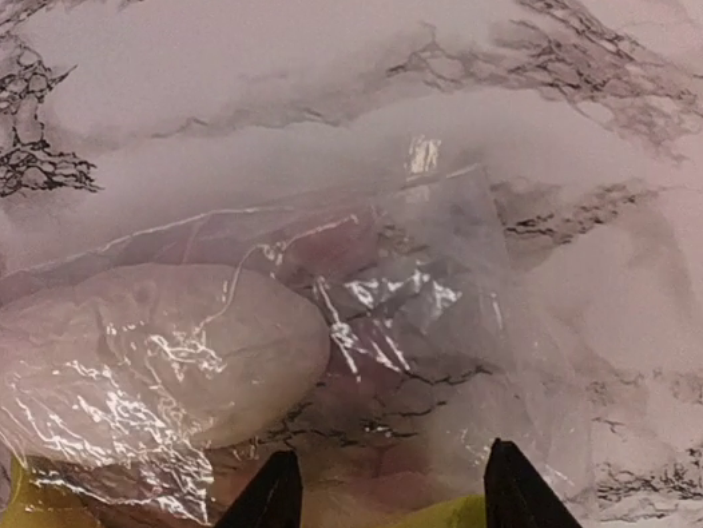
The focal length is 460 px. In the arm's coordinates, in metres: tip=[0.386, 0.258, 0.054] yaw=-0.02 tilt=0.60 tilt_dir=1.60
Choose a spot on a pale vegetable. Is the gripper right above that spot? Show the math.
Pale vegetable: at (142, 361)
Going straight down, the gripper lands at: (394, 420)
Offset right in the picture: about -0.065 m
Offset up in the picture: about 0.021 m
Picture right, in the arm's axes = (cos(yaw), sin(yaw)) = (cos(-0.02), sin(-0.02)) = (1.000, -0.020)
Picture up, in the arm's axes = (-sin(yaw), cos(yaw)) = (0.020, 1.000)
Move = offset right * picture right + offset up * picture up = -0.065 * (1.000, -0.020) + 0.021 * (0.020, 1.000) = (-0.065, 0.022) m
Target = tip + move = (0.386, 0.258) + (-0.065, 0.022) = (0.321, 0.280) m
Distance to move = sqrt((-0.065)^2 + 0.022^2) = 0.069 m
Lined up (within 0.02 m)? 0.069 >= 0.02, so no
